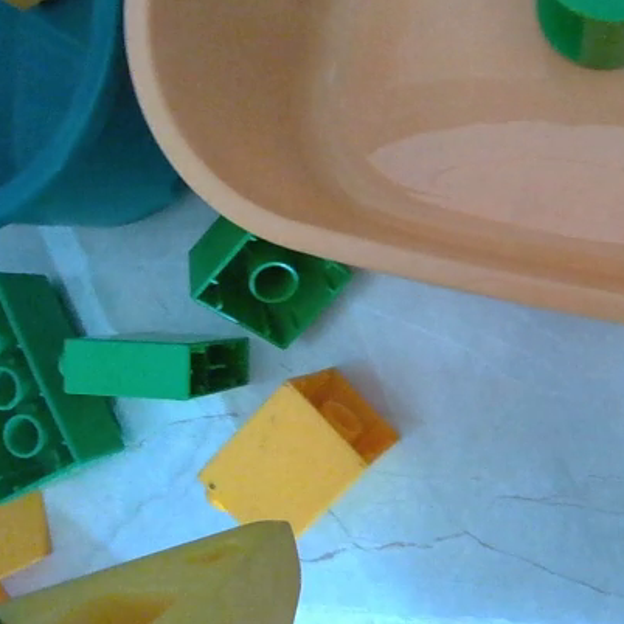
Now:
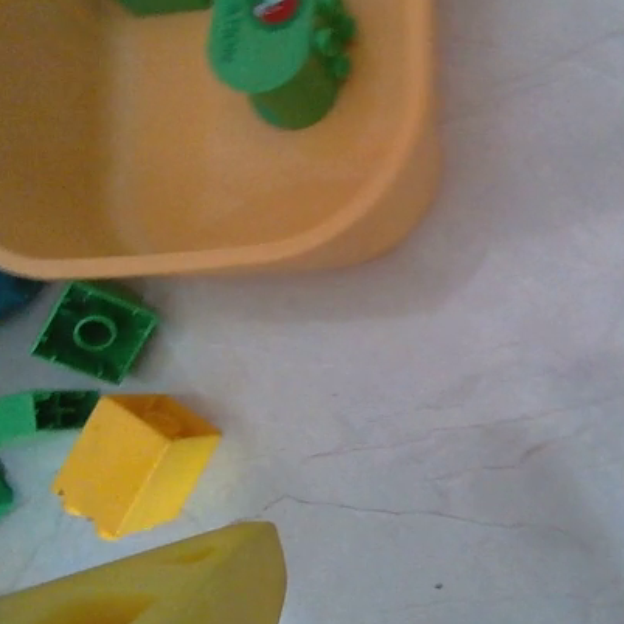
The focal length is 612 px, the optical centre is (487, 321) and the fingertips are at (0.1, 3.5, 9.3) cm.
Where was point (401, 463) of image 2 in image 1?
[622, 536]
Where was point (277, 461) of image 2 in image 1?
[464, 490]
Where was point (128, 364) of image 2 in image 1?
[302, 326]
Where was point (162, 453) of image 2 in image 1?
[340, 464]
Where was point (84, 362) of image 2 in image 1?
[252, 316]
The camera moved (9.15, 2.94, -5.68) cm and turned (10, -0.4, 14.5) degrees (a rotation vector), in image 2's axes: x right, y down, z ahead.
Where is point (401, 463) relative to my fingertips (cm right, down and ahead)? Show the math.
In image 1: (622, 536)
Lens distortion: small
Corrected for the turn = (622, 536) rotated by (-10, 0.4, -14.5) degrees = (705, 618)
Parallax in x = 705 - 401 = 304 px
Pixels from centre = 705 - 487 = 218 px
Depth = (focal length · move right - pixels from centre · move ahead) / parallax = (612 · 9.15 - 218 · (-5.68)) / 304 = (5599.8 - (-1238.24)) / 304 = 6838.04 / 304 = 22.5 cm
Right of the camera = (x - centre x) · depth / focal length = (401 - 487) · 22.5 / 612 = -3.2 cm
Down from the camera = (y - centre y) · depth / focal length = (463 - 321) · 22.5 / 612 = 5.2 cm
From the fingertips = (right, down, depth) - fingertips = (-3.2, 5.2, 22.5) - (0.1, 3.5, 9.3) = (-3.3, 1.7, 13.2) cm
Between the fingers? no
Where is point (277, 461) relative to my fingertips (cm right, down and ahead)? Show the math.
In image 1: (464, 490)
Lens distortion: small
Corrected for the turn = (464, 490) rotated by (-10, 0.4, -14.5) degrees = (527, 611)
Parallax in x = 527 - 277 = 250 px
Pixels from centre = 527 - 487 = 40 px
Depth = (focal length · move right - pixels from centre · move ahead) / parallax = (612 · 9.15 - 40 · (-5.68)) / 250 = (5599.8 - (-227.2)) / 250 = 5827 / 250 = 23.3 cm
Right of the camera = (x - centre x) · depth / focal length = (277 - 487) · 23.3 / 612 = -8.0 cm
Down from the camera = (y - centre y) · depth / focal length = (461 - 321) · 23.3 / 612 = 5.3 cm
From the fingertips = (right, down, depth) - fingertips = (-8.0, 5.3, 23.3) - (0.1, 3.5, 9.3) = (-8.1, 1.8, 14.0) cm
Between the fingers? no
